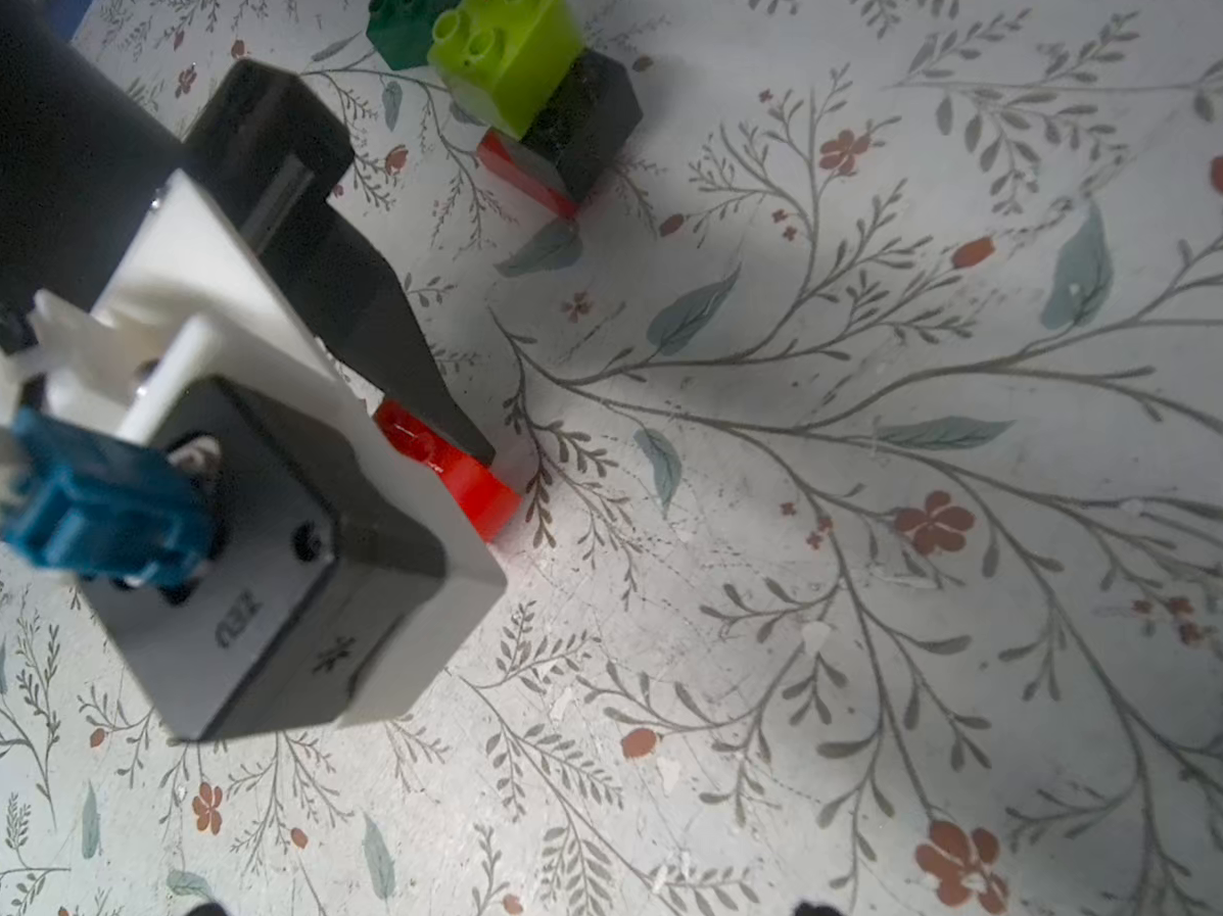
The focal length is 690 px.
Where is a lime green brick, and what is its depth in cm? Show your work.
Location: (505, 50)
Endpoints: (455, 9), (559, 81)
Span in pixels = √((559 − 455)² + (81 − 9)²) = 126 px
Physical span ≈ 3.6 cm
Depth = focal length × physical span ÷ span in pixels = 690 × 3.6 ÷ 126 = 19.7 cm
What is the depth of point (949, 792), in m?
0.164
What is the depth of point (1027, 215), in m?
0.178
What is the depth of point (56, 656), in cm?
33.1
